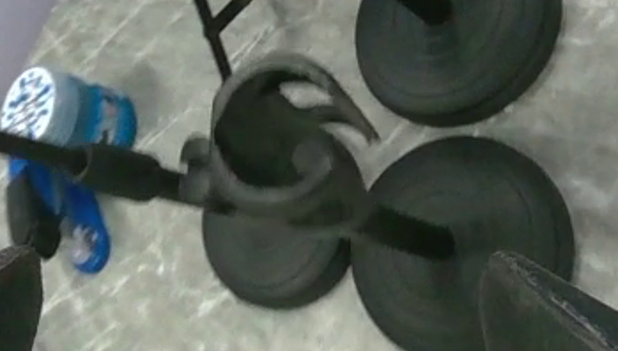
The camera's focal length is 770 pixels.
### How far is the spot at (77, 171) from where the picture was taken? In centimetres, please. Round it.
It's roughly 33 centimetres from the lens.

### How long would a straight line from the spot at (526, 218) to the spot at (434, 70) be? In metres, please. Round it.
0.09 metres or so.

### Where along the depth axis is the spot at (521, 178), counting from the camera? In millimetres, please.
That's 357 millimetres.

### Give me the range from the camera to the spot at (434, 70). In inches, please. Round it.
15 inches from the camera.

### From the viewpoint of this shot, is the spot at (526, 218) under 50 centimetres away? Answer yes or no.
Yes.

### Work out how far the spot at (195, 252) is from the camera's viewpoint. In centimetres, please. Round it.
It's 49 centimetres away.

